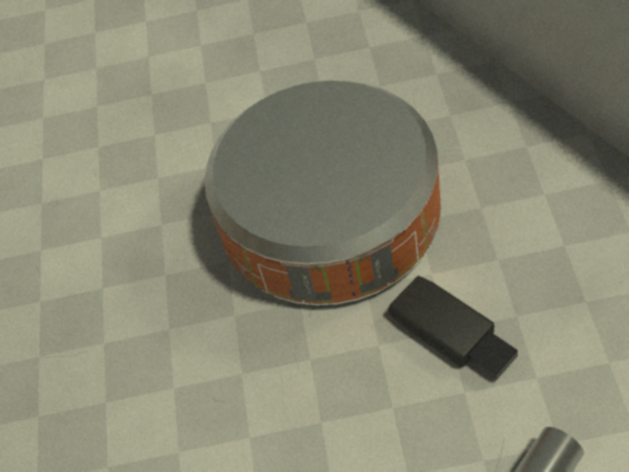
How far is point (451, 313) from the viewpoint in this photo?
1.111 ft

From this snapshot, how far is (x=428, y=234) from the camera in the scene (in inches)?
13.95

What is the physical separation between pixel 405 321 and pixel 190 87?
6.24 inches

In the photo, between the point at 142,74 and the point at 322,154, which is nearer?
the point at 322,154

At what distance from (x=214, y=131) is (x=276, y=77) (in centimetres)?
3.8

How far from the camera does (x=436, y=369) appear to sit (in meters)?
0.34

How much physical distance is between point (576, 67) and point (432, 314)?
0.368 feet

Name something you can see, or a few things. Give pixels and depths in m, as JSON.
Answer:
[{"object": "plug", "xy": [451, 327], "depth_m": 0.335}]

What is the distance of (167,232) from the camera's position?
38.7cm

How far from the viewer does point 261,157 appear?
1.169ft

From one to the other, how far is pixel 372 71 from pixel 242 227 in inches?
4.68

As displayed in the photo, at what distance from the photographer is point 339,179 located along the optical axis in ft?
1.13

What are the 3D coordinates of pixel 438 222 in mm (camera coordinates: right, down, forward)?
(46, -5, 364)

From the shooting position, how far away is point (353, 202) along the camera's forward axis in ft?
1.11

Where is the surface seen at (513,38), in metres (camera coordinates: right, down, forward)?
(0.080, -0.079, 0.397)

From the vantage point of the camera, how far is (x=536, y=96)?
401 millimetres

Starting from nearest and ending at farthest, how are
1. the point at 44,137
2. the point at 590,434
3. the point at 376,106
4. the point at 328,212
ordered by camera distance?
the point at 590,434
the point at 328,212
the point at 376,106
the point at 44,137

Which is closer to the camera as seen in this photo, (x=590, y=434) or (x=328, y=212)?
(x=590, y=434)
